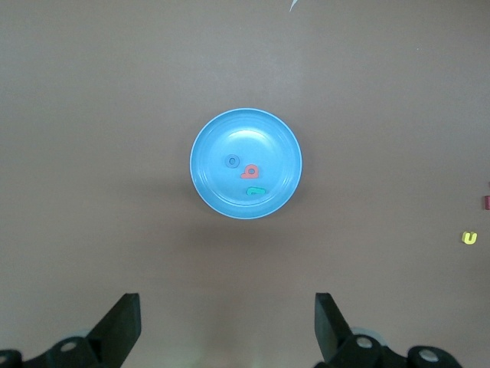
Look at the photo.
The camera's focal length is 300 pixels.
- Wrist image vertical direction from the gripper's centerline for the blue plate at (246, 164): up
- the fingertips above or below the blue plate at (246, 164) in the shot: below
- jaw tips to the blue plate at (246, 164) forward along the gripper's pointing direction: 38.7 cm
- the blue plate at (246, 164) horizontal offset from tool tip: 0.7 cm to the right
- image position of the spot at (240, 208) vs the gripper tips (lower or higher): higher
